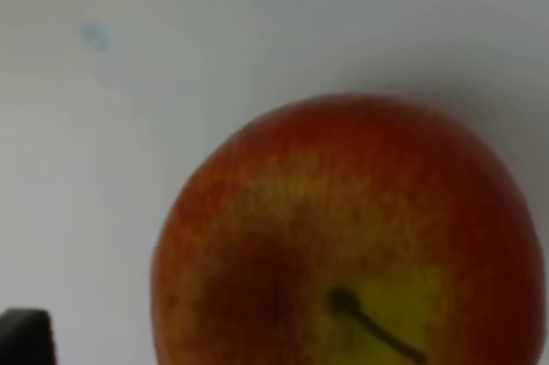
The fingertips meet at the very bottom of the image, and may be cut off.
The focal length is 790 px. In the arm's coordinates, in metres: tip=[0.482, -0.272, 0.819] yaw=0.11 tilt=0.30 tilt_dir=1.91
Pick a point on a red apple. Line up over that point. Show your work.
Red apple: at (346, 280)
Spot straight below the gripper: (381, 308)
Offset right in the picture ≈ -0.007 m
Offset up in the picture ≈ 0.005 m
Picture right, in the arm's axes = (cos(yaw), sin(yaw)) = (cos(0.11), sin(0.11)) = (0.994, 0.110)
Picture up, in the arm's axes = (-sin(yaw), cos(yaw)) = (-0.110, 0.994)
Move = offset right * picture right + offset up * picture up = -0.007 * (0.994, 0.110) + 0.005 * (-0.110, 0.994) = (-0.008, 0.004) m
Target = tip + move = (0.482, -0.272) + (-0.008, 0.004) = (0.474, -0.268) m
Length of the move = sqrt((-0.008)^2 + 0.004^2) = 0.009 m
Lined up before moving (within 0.02 m)? 0.009 < 0.02, so yes
